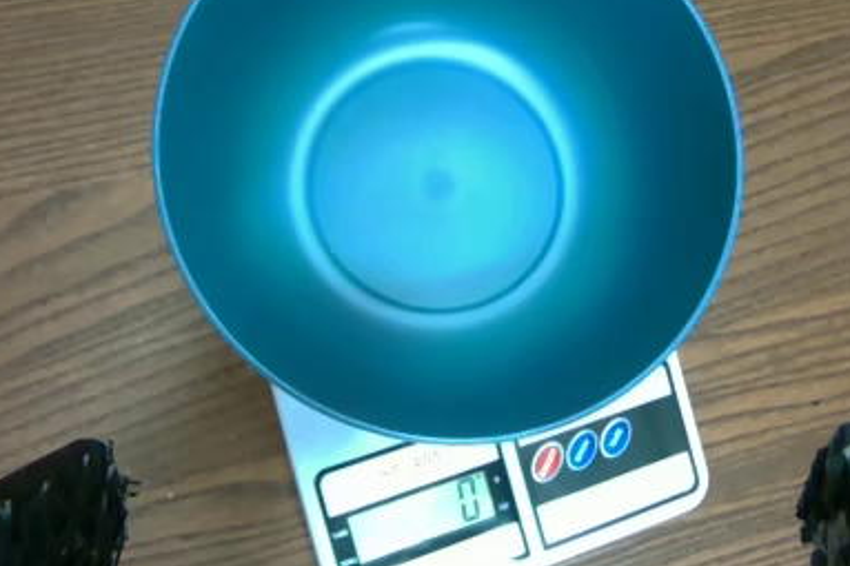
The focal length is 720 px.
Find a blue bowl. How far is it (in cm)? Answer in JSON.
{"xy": [451, 152], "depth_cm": 26.6}
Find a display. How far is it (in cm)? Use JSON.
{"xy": [444, 507], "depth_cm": 26.4}
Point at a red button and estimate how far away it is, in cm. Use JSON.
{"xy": [549, 456], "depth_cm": 27.2}
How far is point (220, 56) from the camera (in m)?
0.210
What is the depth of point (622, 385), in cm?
19.7
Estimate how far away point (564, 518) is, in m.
0.273
